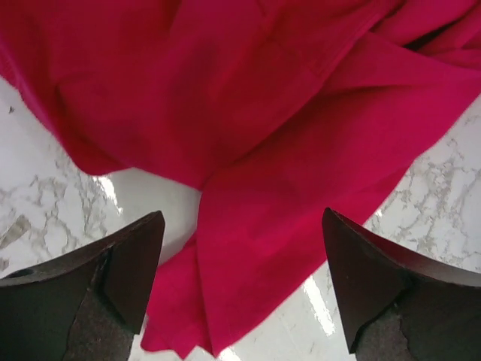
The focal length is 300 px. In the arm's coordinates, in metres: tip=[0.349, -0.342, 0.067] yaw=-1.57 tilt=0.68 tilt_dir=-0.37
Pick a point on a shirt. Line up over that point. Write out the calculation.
Shirt: pixel (263, 150)
Where the gripper would land: (225, 197)
Error right in the image ≈ 0.025 m
Error up in the image ≈ 0.028 m
Image right, in the arm's axes = (cos(yaw), sin(yaw)) = (cos(-1.57), sin(-1.57)) = (0.001, -1.000)
Image up, in the arm's axes = (-sin(yaw), cos(yaw)) = (1.000, 0.001)
Move = error right * image right + error up * image up = 0.025 * (0.001, -1.000) + 0.028 * (1.000, 0.001) = (0.028, -0.025) m
Target = tip + move = (0.349, -0.342) + (0.028, -0.025) = (0.377, -0.367) m
Length of the move = sqrt(0.028^2 + (-0.025)^2) = 0.038 m
Already lined up (within 0.02 m)? 0.038 >= 0.02, so no
